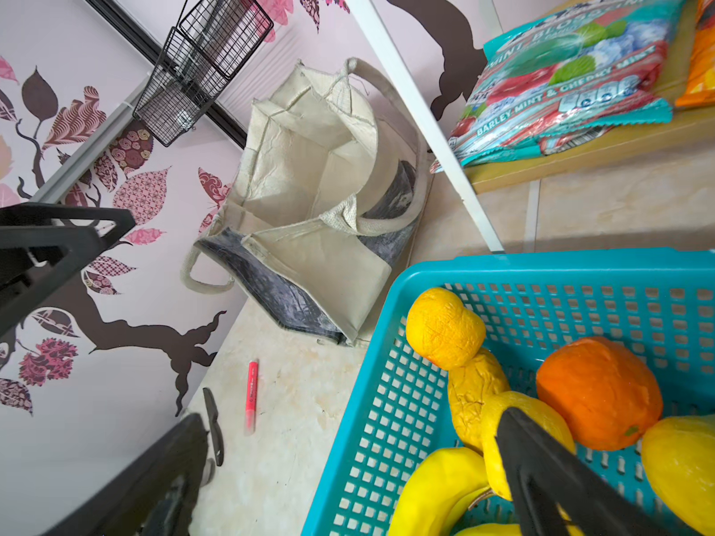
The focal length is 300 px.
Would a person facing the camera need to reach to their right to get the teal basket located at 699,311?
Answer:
no
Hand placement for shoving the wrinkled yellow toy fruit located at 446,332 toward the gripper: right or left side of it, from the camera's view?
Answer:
right
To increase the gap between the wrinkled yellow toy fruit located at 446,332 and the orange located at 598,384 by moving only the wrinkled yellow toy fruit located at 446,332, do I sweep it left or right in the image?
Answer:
left
